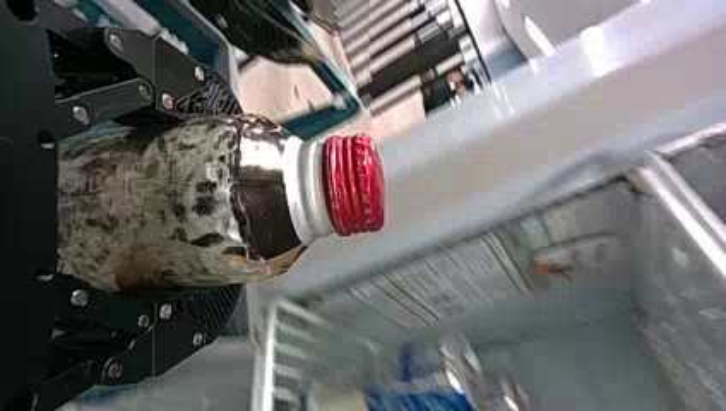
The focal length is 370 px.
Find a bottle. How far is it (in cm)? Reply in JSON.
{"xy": [197, 201], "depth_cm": 12.0}
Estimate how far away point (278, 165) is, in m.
0.127
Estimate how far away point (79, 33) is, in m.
0.102
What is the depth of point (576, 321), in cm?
45.6
